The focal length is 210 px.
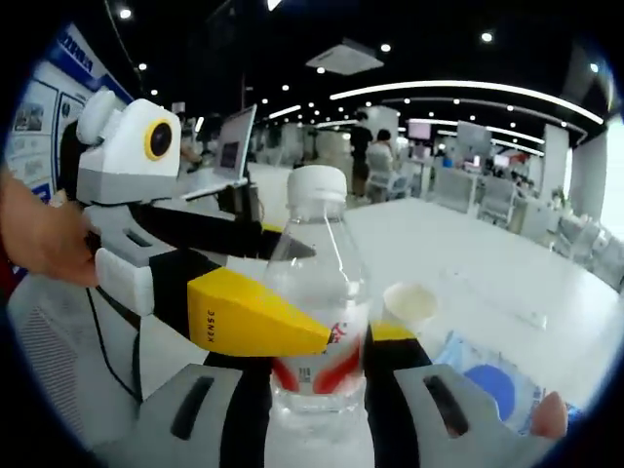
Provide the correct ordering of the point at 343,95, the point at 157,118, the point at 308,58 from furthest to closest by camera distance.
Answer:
the point at 343,95
the point at 308,58
the point at 157,118

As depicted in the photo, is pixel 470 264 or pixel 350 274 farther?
pixel 470 264

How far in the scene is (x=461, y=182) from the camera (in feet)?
5.701

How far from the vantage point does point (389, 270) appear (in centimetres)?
41.9

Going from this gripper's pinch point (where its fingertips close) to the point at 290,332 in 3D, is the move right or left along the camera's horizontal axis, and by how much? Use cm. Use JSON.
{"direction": "left", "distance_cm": 2.0}

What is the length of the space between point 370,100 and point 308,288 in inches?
221.72

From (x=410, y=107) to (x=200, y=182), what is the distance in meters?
5.464

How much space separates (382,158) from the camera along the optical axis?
2619mm

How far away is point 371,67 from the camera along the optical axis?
104.07 inches

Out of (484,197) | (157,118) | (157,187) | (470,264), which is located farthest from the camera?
(484,197)

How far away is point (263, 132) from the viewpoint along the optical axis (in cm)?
475.6

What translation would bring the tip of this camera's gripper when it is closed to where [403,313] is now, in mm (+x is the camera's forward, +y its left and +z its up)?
(77, -86, -38)

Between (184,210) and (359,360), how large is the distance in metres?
0.143

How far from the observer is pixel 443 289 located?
0.346 m

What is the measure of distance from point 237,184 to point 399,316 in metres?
0.555

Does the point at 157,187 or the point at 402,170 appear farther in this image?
the point at 402,170

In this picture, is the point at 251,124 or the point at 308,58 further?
the point at 308,58

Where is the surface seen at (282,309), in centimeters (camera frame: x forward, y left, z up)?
(6.4, 1.1, -2.6)

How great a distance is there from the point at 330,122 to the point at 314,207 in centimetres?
543.5

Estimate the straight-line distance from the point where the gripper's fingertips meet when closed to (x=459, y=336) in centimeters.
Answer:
22.6

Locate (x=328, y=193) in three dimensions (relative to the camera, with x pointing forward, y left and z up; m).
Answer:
(0.097, -0.005, 0.017)

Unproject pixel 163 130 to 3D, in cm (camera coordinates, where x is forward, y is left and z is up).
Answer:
(9.2, 9.6, 6.2)

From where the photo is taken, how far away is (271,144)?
4912 mm

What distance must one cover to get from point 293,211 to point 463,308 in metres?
0.368

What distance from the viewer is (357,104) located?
4.511 meters

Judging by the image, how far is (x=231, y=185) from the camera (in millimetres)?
573

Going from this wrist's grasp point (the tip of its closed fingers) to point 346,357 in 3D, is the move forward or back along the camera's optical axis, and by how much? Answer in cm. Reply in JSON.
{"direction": "back", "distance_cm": 4.7}
